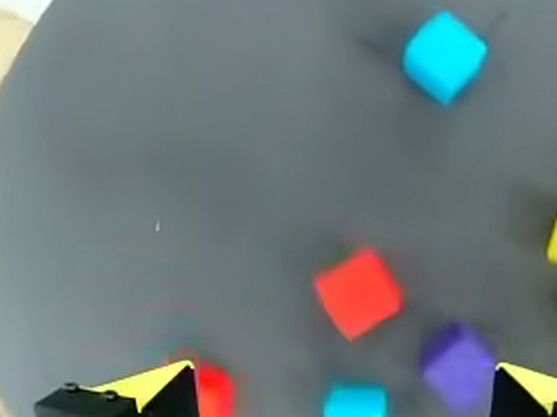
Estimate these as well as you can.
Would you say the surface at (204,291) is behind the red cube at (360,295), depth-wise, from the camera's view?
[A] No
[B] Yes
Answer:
B
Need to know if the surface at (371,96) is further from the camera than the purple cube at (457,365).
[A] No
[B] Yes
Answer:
B
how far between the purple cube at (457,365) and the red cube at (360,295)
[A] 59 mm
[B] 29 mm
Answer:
A
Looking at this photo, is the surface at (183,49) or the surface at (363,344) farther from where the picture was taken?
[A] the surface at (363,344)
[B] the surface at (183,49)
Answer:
B
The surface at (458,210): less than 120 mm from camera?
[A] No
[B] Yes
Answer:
A
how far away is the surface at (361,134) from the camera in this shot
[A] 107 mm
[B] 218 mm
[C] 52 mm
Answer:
B
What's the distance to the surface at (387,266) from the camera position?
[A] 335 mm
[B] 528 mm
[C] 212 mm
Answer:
C
